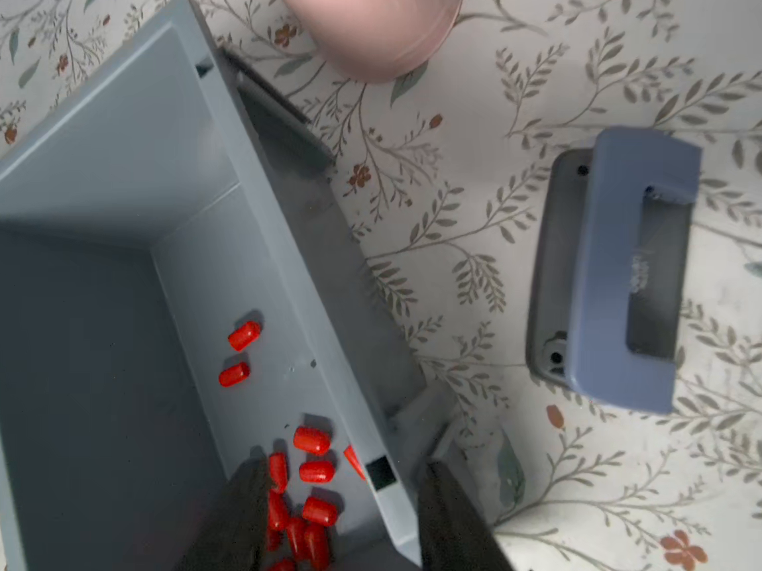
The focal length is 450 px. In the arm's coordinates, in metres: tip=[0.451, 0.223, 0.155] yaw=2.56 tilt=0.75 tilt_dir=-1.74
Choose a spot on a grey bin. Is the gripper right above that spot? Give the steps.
Grey bin: at (152, 224)
Spot straight below the gripper: (384, 457)
Error right in the picture ~ -0.174 m
Error up in the picture ~ 0.092 m
Picture right, in the arm's axes = (cos(yaw), sin(yaw)) = (cos(2.56), sin(2.56)) = (-0.836, 0.549)
Picture up, in the arm's axes = (-sin(yaw), cos(yaw)) = (-0.549, -0.836)
Move = error right * picture right + error up * picture up = -0.174 * (-0.836, 0.549) + 0.092 * (-0.549, -0.836) = (0.095, -0.172) m
New position = tip + move = (0.451, 0.223) + (0.095, -0.172) = (0.546, 0.051) m
Length of the move = sqrt(0.095**2 + (-0.172)**2) = 0.196 m
Lined up (within 0.02 m)? 0.196 >= 0.02, so no
